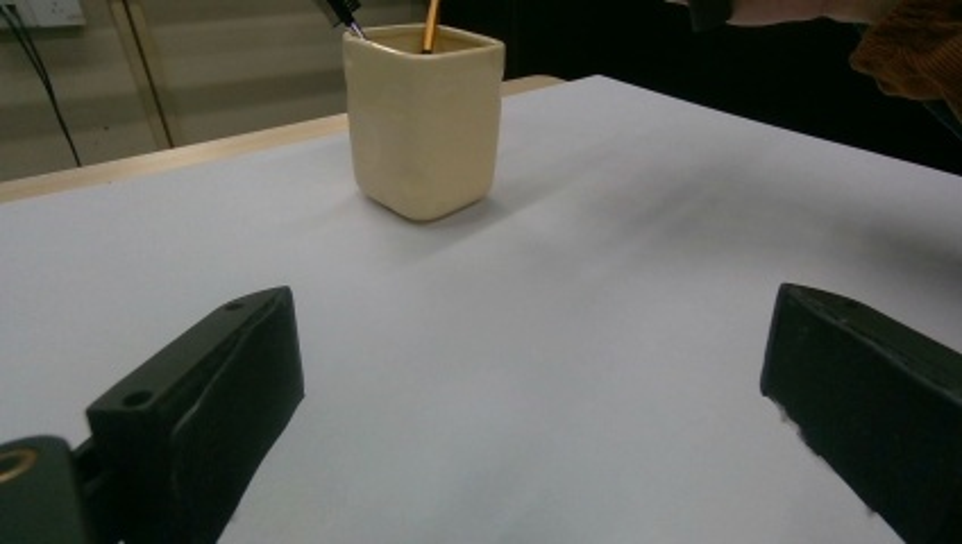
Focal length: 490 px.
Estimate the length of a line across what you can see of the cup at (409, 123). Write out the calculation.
Real size ≈ 9.7 cm
Edges: (350, 123), (498, 123)
Apparent size = 498 - 350 = 148 px
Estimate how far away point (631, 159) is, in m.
0.452
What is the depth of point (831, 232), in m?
0.365
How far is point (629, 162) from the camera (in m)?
0.449
